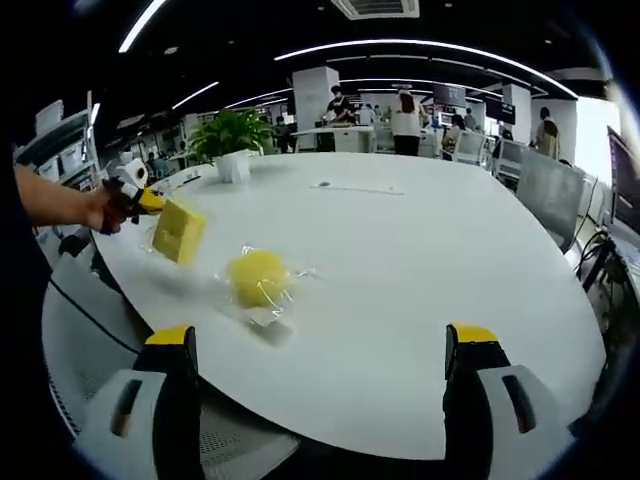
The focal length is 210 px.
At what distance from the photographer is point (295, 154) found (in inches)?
48.93

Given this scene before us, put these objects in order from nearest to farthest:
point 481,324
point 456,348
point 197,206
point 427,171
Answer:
point 456,348, point 481,324, point 197,206, point 427,171

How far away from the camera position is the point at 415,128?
2.149 meters

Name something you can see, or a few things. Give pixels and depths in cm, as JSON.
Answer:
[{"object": "bagged yellow block", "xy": [179, 231], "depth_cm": 25.4}, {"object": "round yellow block", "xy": [258, 277], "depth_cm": 25.3}]

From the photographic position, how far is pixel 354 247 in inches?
14.02

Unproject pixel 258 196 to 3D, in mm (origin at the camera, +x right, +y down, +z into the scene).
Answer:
(-196, -125, 629)

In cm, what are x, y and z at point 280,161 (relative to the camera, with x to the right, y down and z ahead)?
(-22.4, -41.2, 108.9)

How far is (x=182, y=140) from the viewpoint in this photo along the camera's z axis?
4740 millimetres

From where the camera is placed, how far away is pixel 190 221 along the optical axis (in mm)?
259

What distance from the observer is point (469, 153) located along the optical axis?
1895 millimetres

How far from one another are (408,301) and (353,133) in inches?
121.54

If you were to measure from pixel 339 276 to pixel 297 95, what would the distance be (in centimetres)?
571.6

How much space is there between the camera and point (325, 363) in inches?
7.39

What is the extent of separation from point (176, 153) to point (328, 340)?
664.2 cm

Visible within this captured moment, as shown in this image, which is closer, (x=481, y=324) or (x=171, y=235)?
(x=481, y=324)

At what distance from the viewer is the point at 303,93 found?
4.498m

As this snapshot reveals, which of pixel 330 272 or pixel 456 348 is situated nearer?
pixel 456 348

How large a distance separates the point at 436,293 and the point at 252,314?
9.65 inches
